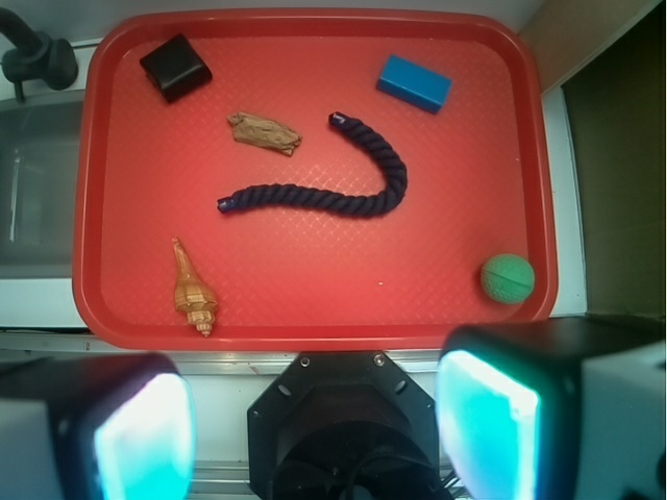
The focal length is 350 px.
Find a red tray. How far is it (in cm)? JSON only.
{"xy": [302, 298], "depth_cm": 29.6}
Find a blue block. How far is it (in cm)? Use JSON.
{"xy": [413, 82], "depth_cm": 30.2}
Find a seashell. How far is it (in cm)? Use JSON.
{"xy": [193, 292], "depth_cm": 27.7}
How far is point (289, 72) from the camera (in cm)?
31.2
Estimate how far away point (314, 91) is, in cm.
31.1
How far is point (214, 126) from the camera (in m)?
0.305
